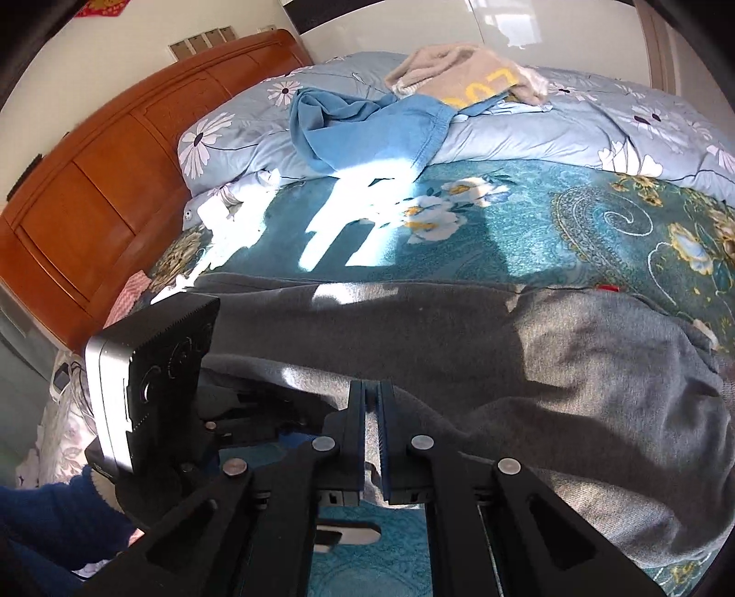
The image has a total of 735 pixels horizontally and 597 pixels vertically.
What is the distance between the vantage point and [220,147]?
58.2 cm

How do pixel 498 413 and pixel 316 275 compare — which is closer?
pixel 498 413

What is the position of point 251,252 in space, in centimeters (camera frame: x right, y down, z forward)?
(-20.8, -11.4, 46.9)

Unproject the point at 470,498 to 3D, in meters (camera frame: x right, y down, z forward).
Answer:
(0.025, 0.044, 0.054)

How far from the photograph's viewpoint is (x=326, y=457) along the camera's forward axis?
72mm

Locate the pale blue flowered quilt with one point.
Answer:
(597, 129)

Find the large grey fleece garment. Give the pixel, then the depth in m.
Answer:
[460, 358], 0.194 m

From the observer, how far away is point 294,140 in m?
0.449

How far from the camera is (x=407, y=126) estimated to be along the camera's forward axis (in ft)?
1.127

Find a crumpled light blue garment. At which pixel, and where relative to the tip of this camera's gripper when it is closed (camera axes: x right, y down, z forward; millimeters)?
(363, 129), offset (-6, -340, 258)

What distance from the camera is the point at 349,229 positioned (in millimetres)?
390

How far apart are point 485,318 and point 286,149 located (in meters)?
0.549

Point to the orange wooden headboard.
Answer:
(106, 184)

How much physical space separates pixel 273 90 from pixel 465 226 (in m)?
0.883

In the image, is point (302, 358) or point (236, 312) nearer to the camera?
point (302, 358)

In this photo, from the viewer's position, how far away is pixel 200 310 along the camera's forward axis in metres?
0.125

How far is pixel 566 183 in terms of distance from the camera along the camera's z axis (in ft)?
0.924

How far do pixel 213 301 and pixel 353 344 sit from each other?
127 mm

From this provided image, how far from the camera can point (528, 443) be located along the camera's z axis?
0.129m

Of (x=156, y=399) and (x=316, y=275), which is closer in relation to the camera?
(x=156, y=399)

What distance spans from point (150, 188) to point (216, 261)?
505 millimetres
